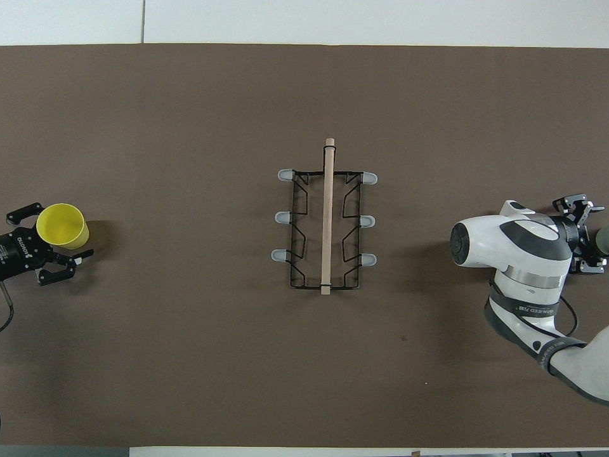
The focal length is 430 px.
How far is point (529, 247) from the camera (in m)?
0.623
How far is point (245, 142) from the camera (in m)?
0.880
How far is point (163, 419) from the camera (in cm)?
81.6
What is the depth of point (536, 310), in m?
0.638
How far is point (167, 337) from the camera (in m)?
0.838
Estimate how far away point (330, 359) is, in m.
0.834
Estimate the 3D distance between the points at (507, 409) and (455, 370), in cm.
11.7
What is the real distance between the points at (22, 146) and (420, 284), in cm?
84.2
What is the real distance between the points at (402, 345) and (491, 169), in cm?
39.4
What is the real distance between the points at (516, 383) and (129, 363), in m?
0.730
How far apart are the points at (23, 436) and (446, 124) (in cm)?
100.8
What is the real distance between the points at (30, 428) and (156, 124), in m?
0.624
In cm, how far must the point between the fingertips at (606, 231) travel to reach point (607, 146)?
18.0
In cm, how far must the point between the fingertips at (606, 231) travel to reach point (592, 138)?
19.5
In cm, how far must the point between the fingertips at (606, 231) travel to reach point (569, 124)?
22.7
